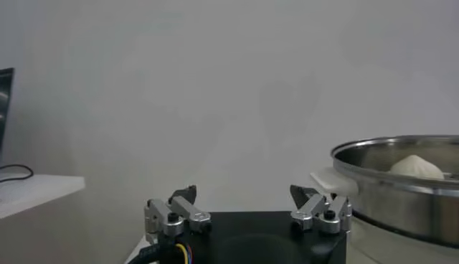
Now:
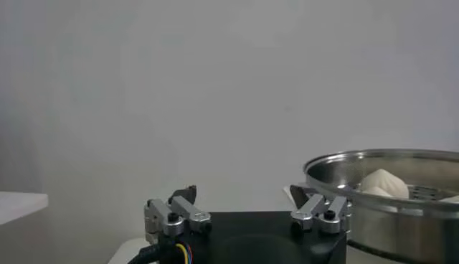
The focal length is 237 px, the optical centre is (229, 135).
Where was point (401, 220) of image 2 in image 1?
[437, 202]
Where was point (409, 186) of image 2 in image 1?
[444, 174]
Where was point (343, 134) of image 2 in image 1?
[371, 121]
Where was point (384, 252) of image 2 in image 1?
[418, 235]
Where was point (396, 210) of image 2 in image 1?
[432, 191]
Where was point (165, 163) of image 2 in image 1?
[189, 151]
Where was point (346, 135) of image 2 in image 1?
[374, 122]
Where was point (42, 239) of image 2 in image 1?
[78, 222]
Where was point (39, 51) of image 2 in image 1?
[72, 44]
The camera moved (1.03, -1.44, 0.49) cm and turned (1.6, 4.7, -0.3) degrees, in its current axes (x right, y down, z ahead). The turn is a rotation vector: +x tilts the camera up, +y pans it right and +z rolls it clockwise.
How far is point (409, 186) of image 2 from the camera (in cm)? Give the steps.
Match in image 1: (444, 174)
Lens distortion: small
With the camera's turn undone = (444, 174) rotated by (-1.6, -4.7, 0.3) degrees = (412, 179)
Parallax in y = 179 - 186 = -7 px, too small to triangulate
Estimated depth ~ 46.8 cm
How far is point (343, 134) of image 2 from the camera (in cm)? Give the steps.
Match in image 1: (371, 121)
Lens distortion: small
With the camera's turn undone = (371, 121) rotated by (-1.6, -4.7, 0.3) degrees = (346, 129)
Parallax in y = 129 - 134 = -5 px, too small to triangulate
Estimated depth ~ 65.1 cm
